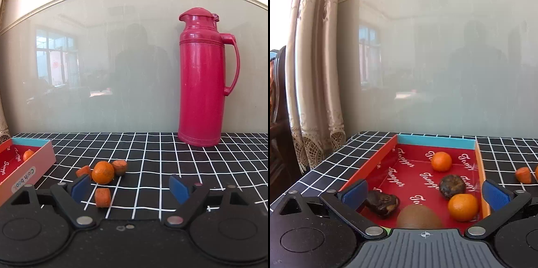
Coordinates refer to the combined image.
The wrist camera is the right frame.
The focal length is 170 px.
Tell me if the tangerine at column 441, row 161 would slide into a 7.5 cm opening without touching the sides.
yes
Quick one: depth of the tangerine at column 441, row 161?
It's about 30.6 cm away.
